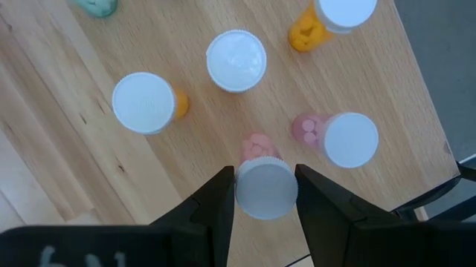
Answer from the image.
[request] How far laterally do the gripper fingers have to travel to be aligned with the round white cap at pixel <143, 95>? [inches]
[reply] I'd say 2.1 inches left.
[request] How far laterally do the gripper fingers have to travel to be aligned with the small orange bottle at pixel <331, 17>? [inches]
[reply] I'd say 1.1 inches right.
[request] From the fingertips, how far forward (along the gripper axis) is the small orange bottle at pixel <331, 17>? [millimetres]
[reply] Looks like 20 millimetres.
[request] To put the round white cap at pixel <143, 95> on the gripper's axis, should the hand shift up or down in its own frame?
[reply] It's up.
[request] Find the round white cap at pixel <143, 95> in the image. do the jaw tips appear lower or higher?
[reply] The jaw tips are lower in the image.
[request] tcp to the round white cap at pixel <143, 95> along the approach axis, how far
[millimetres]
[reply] 6 millimetres forward.
